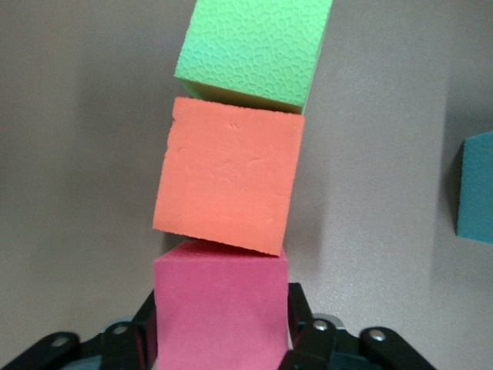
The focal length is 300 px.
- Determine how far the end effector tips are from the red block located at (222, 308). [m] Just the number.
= 0.038
